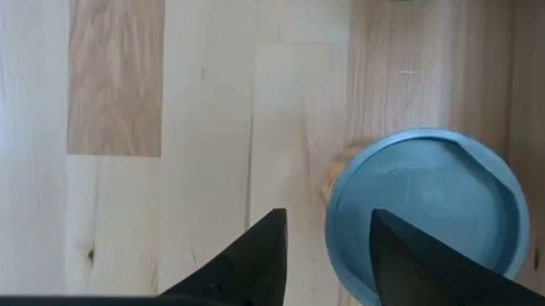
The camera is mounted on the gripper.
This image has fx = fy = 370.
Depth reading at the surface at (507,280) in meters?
0.061
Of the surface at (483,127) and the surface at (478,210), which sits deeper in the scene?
surface at (483,127)
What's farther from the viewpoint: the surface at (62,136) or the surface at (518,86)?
surface at (62,136)
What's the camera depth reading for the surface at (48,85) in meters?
0.189
